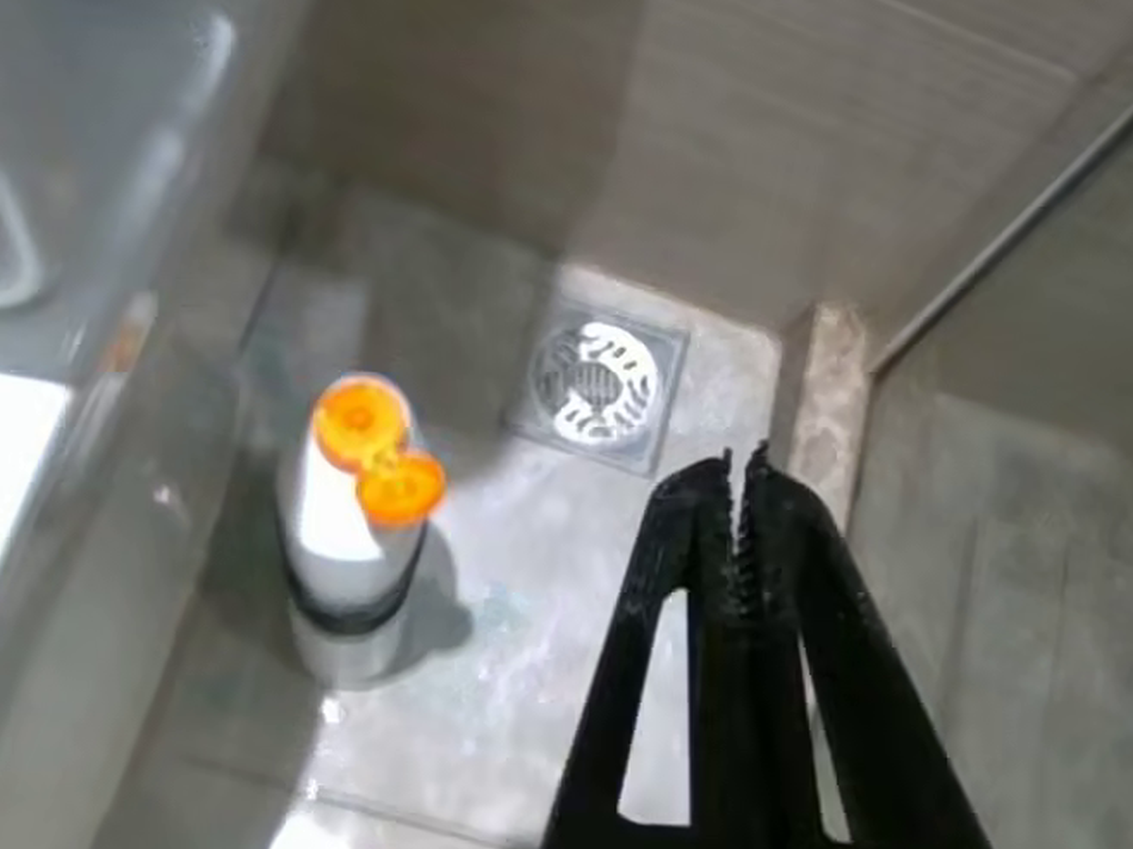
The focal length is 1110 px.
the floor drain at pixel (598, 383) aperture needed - 9.4 cm
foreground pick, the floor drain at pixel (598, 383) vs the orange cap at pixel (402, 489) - the orange cap
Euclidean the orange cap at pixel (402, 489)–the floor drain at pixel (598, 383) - 34.1 cm
